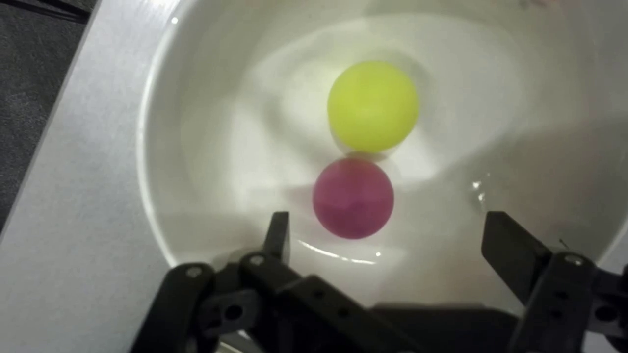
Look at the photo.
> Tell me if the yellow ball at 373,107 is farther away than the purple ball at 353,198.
Nope.
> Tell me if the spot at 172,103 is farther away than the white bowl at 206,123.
Nope.
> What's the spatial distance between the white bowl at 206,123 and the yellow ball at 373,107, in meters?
0.068 m.
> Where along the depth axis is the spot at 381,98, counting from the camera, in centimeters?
14.3 cm.
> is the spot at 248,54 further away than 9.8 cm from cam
Yep.
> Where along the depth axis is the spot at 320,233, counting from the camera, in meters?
0.192 m.
